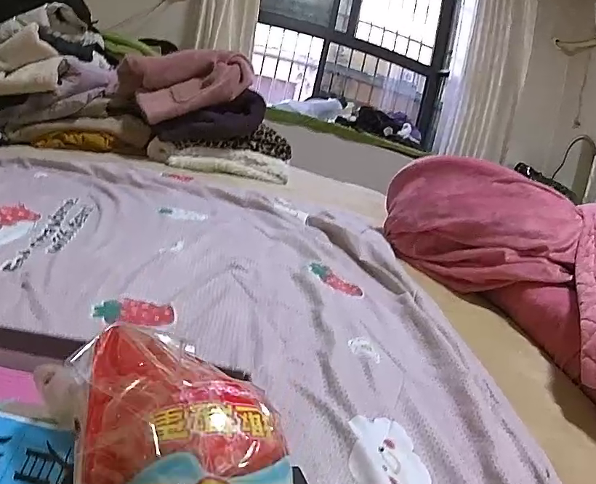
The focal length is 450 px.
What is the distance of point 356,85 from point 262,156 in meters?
2.454

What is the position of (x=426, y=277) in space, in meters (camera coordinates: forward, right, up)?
(0.749, 0.221, -0.050)

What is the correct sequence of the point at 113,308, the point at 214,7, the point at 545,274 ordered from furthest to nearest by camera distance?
the point at 214,7, the point at 545,274, the point at 113,308

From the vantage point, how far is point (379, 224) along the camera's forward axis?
1054 mm

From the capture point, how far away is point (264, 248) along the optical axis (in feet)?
1.944

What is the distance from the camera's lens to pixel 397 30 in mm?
3259

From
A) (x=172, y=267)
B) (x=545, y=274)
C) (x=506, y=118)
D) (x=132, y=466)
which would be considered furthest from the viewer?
(x=506, y=118)

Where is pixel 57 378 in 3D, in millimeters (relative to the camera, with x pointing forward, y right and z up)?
(182, -114, -62)

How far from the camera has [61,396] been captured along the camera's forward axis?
0.182 m

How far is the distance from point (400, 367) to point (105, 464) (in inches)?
14.44

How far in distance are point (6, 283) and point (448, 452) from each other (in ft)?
1.347

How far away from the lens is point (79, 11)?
1165mm

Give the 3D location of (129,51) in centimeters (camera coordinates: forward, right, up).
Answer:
(156.9, -59.5, 78.6)

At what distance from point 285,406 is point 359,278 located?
31.2 cm

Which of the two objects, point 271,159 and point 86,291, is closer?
point 86,291

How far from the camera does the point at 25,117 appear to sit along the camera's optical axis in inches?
42.05

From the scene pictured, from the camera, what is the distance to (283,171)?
1.238 meters

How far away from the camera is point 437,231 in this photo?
75.3 cm

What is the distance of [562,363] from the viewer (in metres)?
0.573

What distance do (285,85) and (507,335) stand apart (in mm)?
2984

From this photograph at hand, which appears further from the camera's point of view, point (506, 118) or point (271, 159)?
point (506, 118)

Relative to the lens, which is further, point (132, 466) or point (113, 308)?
point (113, 308)

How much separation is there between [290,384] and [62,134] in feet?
3.480
